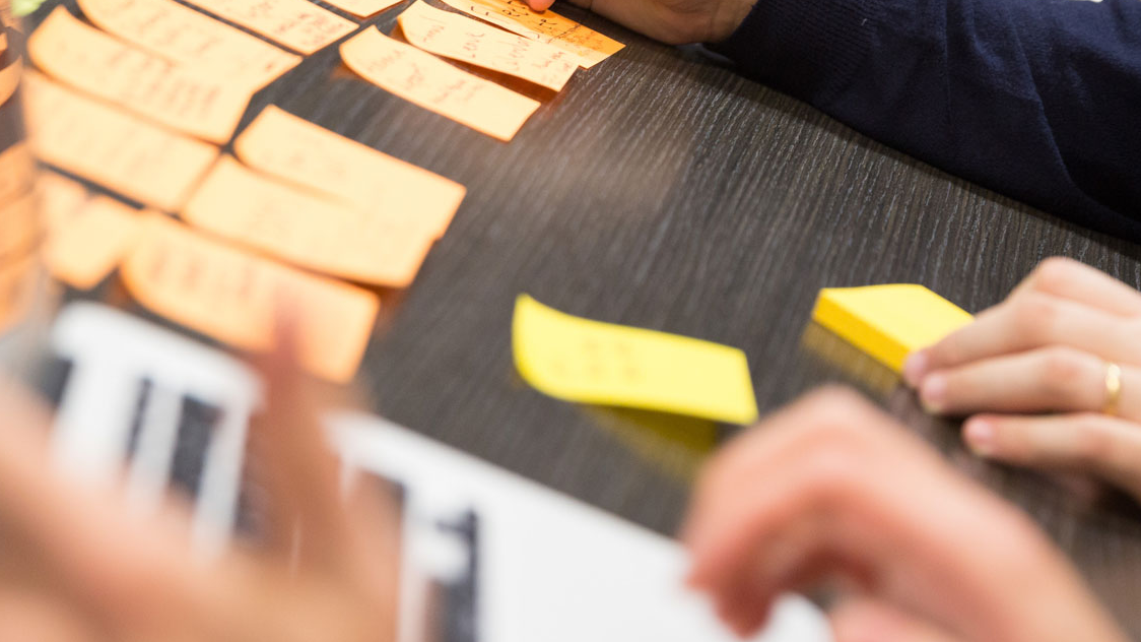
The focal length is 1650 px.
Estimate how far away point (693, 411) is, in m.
0.618
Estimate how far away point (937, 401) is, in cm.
66.1
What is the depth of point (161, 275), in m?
0.593
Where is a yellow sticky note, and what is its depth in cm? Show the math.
Position in the image: (629, 365)
Edges: (513, 337), (754, 394)
Span in the image = √((754 - 513)² + (394 - 337)²) = 248 px
Real span ≈ 9.5 cm
Distance from the camera = focal length × real span / span in the image = 1650 × 9.5 / 248 = 63.2 cm
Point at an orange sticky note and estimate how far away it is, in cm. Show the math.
Position in the image: (306, 227)
Edges: (195, 193), (423, 261)
Span in the image = √((423 - 195)² + (261 - 193)²) = 238 px
Real span ≈ 9.2 cm
Distance from the camera = focal length × real span / span in the image = 1650 × 9.2 / 238 = 63.8 cm
